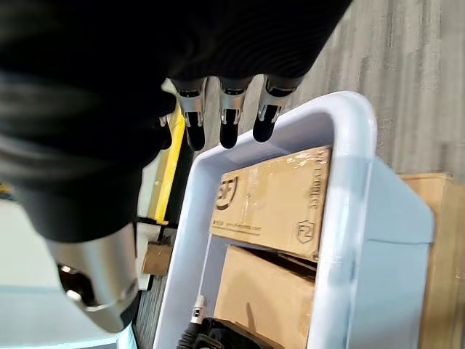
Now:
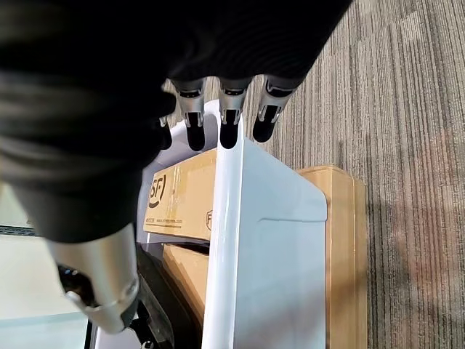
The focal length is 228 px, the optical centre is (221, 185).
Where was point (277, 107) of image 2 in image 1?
on the gripper
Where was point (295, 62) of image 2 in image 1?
on the gripper
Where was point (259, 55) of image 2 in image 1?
on the gripper
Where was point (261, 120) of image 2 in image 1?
on the gripper
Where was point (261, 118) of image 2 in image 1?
on the gripper
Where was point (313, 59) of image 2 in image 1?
on the gripper
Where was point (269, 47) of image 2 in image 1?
on the gripper
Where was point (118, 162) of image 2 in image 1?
on the gripper
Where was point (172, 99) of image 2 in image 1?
on the gripper
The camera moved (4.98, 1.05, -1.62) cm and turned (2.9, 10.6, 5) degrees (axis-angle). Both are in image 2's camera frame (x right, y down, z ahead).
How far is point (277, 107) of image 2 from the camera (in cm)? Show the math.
In image 1: it moves with the camera, so can't triangulate
Estimated depth ≈ 12.2 cm
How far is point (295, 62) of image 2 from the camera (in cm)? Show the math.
In image 1: it moves with the camera, so can't triangulate
Estimated depth ≈ 7.2 cm
